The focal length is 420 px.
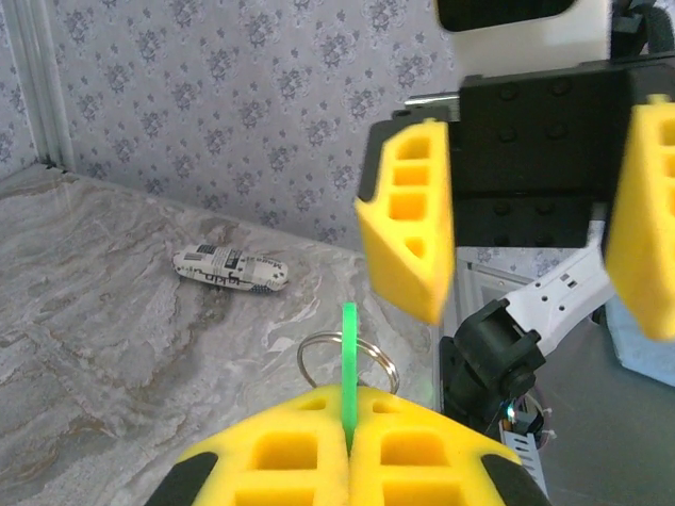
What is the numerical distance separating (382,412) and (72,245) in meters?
0.646

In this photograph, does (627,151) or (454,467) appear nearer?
(454,467)

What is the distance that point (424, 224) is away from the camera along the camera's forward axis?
0.112m

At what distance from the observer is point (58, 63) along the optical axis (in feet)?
2.289

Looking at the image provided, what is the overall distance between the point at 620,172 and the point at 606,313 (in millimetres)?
710

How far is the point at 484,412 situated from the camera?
18.81 inches

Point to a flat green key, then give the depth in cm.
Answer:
(348, 355), 7.4 cm

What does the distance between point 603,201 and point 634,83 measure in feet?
0.149

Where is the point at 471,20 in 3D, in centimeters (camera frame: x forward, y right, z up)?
(13.8, 4.5, 7.8)

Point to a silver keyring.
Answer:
(308,353)

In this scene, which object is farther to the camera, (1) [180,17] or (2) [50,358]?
(1) [180,17]

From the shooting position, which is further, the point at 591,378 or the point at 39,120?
the point at 39,120

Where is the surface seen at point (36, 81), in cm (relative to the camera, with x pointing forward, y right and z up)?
(69.9, -50.4, 28.7)

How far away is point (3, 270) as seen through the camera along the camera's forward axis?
53.5 cm

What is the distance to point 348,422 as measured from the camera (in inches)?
2.85

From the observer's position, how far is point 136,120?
2.411 ft

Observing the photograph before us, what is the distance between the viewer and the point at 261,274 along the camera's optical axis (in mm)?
578

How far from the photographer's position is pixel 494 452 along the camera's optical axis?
0.063 meters

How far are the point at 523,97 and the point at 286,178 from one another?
63.3 centimetres
